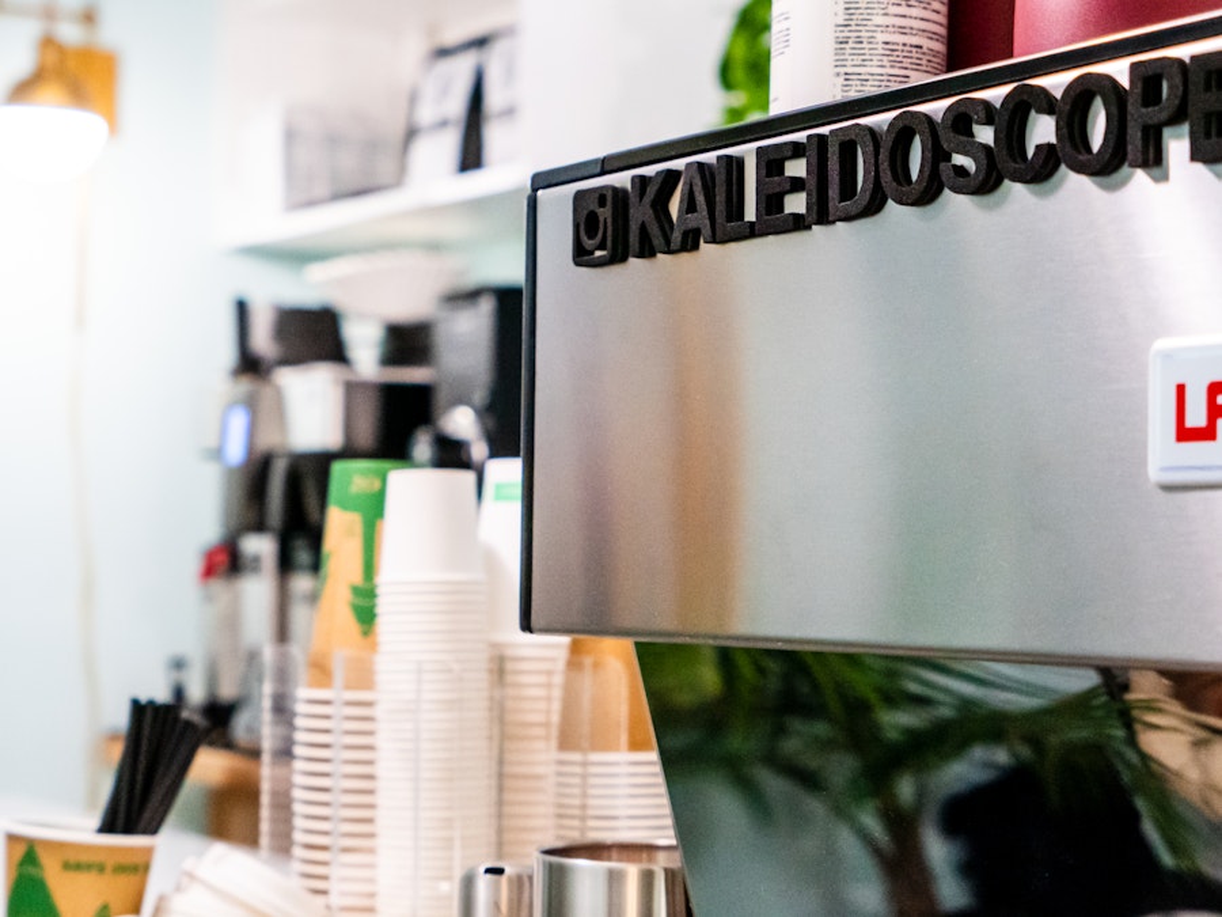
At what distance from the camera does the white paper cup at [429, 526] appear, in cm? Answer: Roughly 134.4 cm.
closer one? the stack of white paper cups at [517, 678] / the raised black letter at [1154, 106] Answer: The raised black letter.
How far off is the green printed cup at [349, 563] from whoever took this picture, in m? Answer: Roughly 1.431 m.
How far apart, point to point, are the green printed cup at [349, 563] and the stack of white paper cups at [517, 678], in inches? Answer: Roughly 5.6 in.
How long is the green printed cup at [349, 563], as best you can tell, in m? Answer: Roughly 0.135 m.
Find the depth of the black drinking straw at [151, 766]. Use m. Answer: Roughly 1.346 m.
